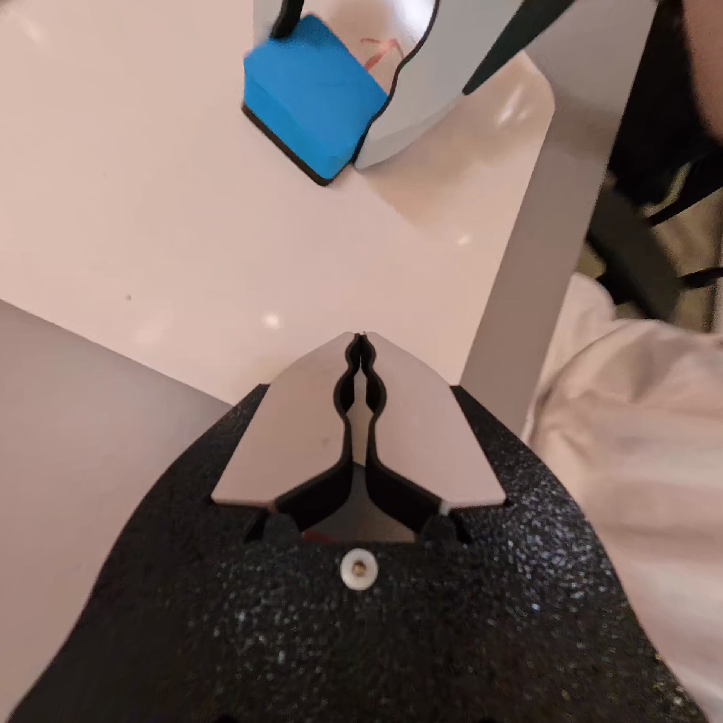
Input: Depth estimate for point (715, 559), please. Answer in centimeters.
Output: 17.5
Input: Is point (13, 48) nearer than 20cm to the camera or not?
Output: yes
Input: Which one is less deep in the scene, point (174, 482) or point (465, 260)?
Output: point (174, 482)
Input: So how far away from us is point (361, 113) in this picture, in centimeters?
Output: 13.7
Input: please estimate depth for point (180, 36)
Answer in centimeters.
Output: 12.9
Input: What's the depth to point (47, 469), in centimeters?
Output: 9.7
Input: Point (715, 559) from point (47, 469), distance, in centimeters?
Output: 32.5
